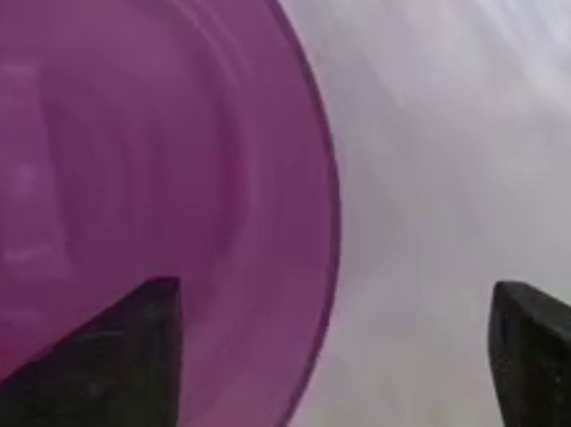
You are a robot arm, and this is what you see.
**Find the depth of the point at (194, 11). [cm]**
14.9 cm.

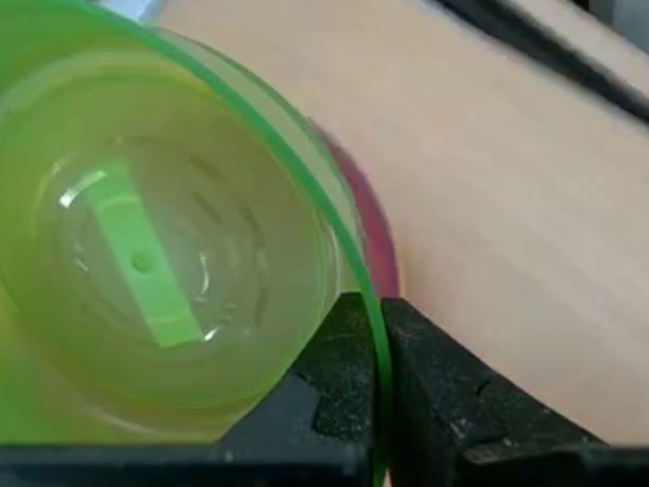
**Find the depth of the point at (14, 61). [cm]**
12.4 cm.

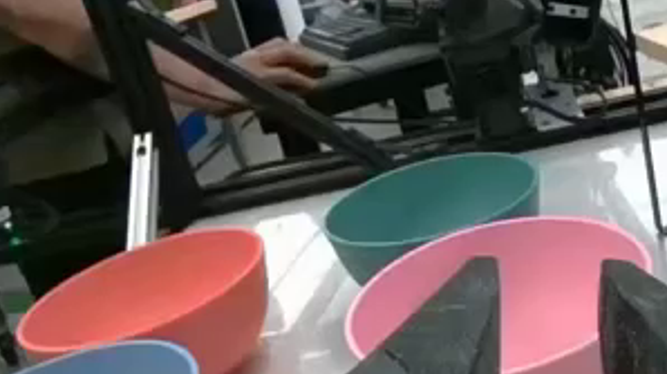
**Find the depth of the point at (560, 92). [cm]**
73.1 cm.

